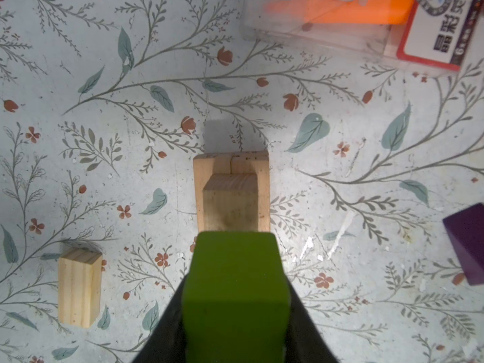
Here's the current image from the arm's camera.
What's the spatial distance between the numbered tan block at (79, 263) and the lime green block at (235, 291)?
About 182 mm
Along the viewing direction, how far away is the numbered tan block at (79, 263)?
About 186 mm
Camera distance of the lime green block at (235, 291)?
About 65 mm
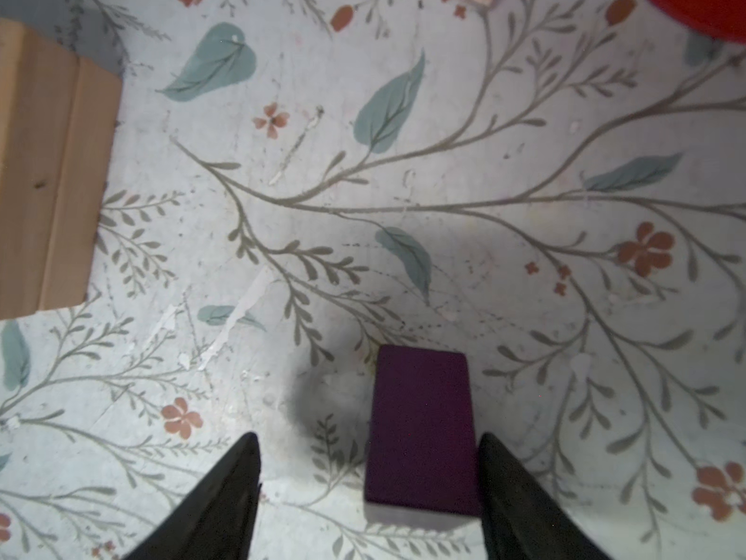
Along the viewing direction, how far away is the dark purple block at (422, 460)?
About 83 mm
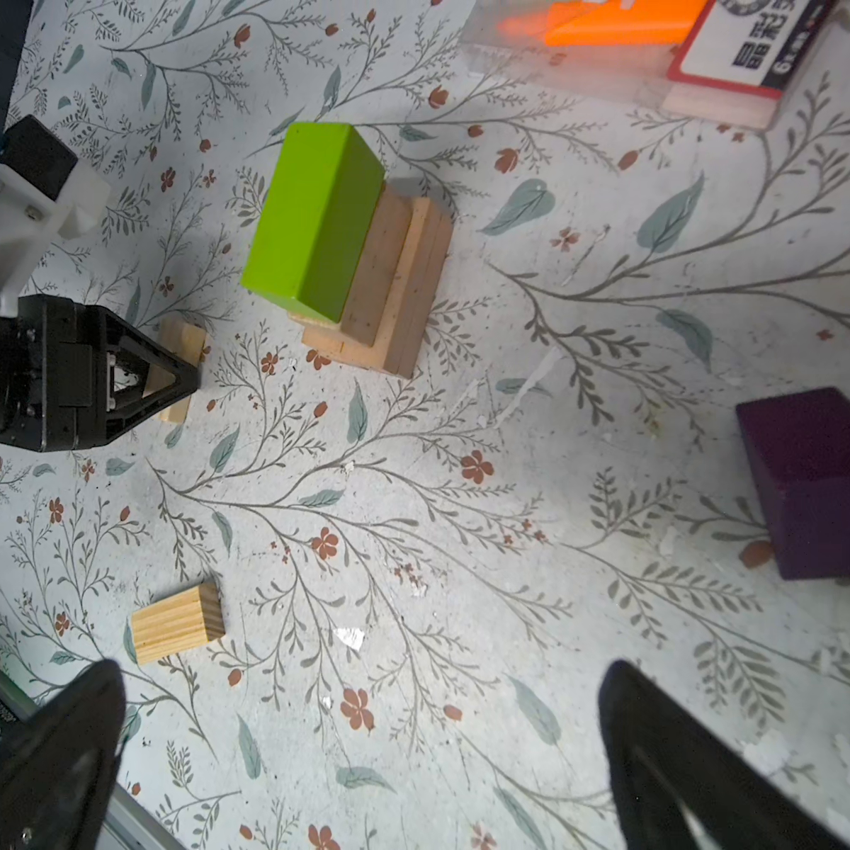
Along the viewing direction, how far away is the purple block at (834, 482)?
About 137 mm
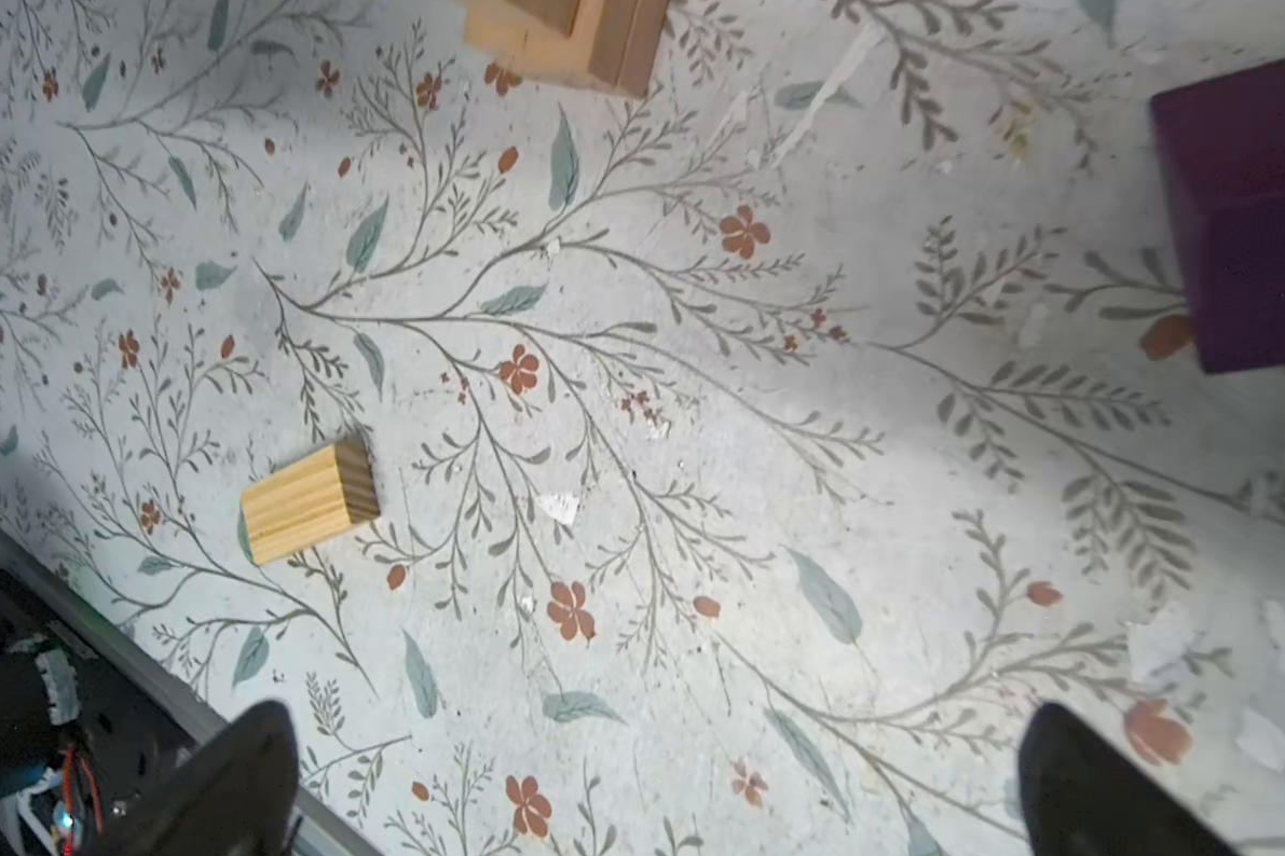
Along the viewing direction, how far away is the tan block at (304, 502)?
About 272 mm
